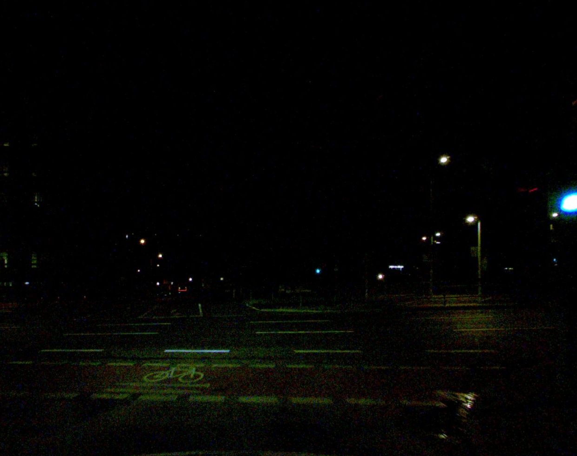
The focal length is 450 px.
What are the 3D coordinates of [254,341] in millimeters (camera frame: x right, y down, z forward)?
(-930, 2946, 11646)

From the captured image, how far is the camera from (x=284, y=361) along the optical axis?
886 centimetres

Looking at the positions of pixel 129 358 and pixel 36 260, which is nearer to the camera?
pixel 129 358

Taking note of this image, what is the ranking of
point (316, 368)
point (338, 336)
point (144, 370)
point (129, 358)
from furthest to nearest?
point (338, 336), point (129, 358), point (316, 368), point (144, 370)

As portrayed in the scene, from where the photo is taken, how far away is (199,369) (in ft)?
25.5

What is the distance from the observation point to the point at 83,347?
10.2 m

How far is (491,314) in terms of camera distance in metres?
18.2

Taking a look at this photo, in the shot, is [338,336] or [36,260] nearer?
[338,336]

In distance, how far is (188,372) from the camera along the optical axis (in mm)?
7431

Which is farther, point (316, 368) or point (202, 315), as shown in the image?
point (202, 315)

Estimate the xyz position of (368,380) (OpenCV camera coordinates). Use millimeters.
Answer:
(1238, 2396, 7246)

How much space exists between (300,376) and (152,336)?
21.2 ft

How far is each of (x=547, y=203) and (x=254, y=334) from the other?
8553mm

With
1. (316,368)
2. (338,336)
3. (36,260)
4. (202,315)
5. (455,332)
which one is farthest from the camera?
(36,260)

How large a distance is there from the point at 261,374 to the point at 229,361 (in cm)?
149

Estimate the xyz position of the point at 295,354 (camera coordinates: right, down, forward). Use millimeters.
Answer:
(137, 2703, 9741)

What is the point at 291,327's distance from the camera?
49.3ft

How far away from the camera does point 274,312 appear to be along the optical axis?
67.6 feet

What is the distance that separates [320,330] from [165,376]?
7.63 m

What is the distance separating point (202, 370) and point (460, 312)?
46.4 feet

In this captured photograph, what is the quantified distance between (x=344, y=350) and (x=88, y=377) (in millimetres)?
5714

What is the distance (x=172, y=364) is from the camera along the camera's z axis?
27.1 feet

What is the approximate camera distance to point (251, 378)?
708 cm
